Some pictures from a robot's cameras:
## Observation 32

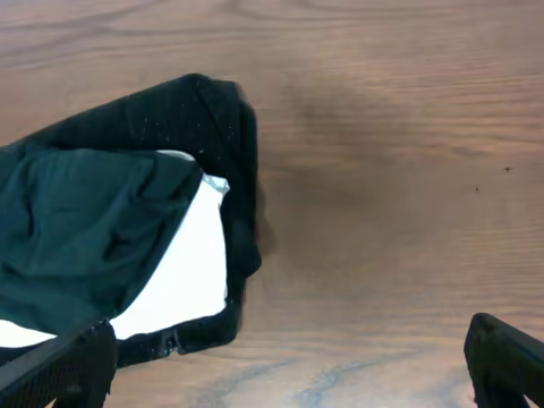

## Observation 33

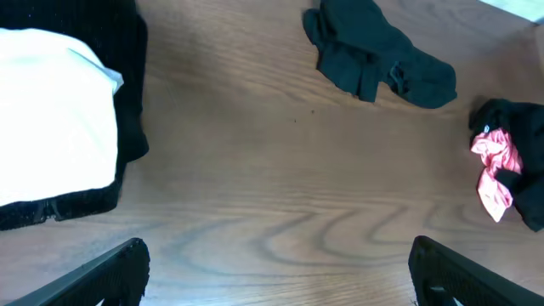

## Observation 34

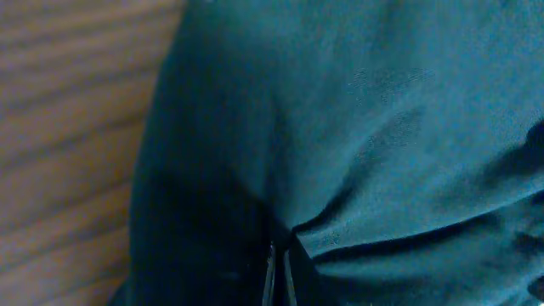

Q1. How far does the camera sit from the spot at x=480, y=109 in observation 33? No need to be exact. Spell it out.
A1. twenty-four inches

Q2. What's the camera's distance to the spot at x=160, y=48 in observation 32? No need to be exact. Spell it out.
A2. nineteen inches

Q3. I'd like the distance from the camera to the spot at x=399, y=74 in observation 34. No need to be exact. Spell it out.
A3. five inches

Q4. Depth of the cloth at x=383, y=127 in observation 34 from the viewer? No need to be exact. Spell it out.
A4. five inches

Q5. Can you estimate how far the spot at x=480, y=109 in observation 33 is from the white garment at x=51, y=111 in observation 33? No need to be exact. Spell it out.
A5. thirty inches

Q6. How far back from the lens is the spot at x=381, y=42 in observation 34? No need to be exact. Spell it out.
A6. four inches

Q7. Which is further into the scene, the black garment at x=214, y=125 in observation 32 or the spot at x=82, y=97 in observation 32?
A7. the spot at x=82, y=97 in observation 32

